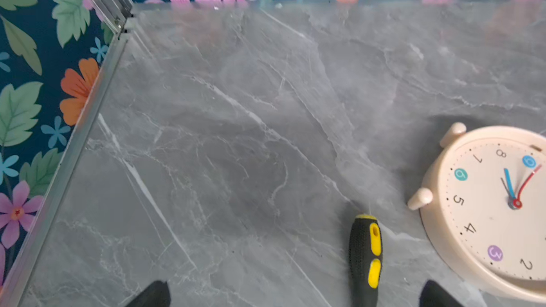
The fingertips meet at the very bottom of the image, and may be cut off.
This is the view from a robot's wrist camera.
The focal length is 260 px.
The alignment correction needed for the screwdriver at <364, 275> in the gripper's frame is 5.4 cm to the right and 8.5 cm down.
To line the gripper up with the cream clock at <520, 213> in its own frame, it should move 17.7 cm to the right and 4.8 cm down.
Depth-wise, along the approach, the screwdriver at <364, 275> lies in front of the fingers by 7.5 cm.
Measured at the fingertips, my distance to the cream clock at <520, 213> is 20.8 cm.
